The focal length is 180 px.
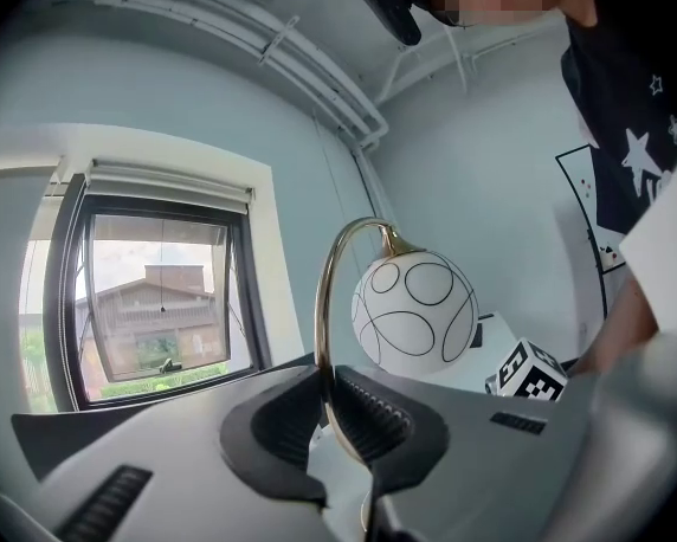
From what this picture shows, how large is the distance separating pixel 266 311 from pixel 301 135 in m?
1.137

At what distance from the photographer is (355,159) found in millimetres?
1693

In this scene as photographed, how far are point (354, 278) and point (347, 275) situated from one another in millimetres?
62

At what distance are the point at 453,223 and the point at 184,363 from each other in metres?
2.193

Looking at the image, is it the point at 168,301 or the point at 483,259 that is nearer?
the point at 168,301

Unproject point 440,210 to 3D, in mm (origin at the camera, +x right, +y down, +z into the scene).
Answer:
(961, -575, 1535)

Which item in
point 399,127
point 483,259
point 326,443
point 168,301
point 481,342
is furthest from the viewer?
point 399,127

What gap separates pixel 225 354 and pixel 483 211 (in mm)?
2236

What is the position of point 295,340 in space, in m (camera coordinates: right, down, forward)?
(-0.143, 0.232, 0.561)

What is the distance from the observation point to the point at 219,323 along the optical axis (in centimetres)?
80.3

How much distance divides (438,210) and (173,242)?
194.2 centimetres

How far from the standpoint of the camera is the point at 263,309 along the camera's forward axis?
2.298 feet

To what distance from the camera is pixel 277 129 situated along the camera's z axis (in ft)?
2.765

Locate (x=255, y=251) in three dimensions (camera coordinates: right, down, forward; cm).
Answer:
(-37.1, -9.0, 74.7)

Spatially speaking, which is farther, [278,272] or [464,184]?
[464,184]

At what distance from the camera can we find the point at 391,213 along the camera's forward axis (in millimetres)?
1680

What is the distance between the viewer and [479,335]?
0.849 m

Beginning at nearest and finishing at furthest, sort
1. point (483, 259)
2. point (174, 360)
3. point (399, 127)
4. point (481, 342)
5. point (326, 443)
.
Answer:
point (326, 443), point (174, 360), point (481, 342), point (483, 259), point (399, 127)

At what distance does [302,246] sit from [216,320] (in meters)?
0.607

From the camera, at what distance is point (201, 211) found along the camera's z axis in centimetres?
65.0

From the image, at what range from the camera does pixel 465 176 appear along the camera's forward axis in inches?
54.84

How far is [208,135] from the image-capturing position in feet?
1.594

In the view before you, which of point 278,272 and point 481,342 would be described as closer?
point 278,272
